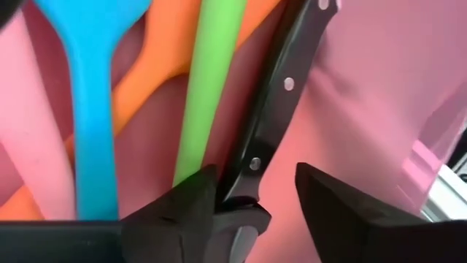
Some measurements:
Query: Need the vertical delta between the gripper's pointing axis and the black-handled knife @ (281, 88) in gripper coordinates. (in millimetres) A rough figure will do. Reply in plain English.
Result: In the gripper frame, the vertical correction needed to align with the black-handled knife @ (281, 88) is 38 mm up.
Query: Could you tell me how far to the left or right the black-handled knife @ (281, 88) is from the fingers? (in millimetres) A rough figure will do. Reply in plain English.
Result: The lateral move that lines the hand up with the black-handled knife @ (281, 88) is 11 mm right.
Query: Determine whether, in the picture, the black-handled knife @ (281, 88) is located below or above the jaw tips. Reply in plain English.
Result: In the picture, the black-handled knife @ (281, 88) is above the jaw tips.
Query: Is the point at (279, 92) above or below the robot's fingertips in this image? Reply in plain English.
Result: In the image, the point at (279, 92) is above the robot's fingertips.
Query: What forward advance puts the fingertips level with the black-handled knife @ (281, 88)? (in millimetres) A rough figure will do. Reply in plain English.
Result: The forward offset of the black-handled knife @ (281, 88) from the gripper's fingertips along the gripper's pointing direction is 15 mm.
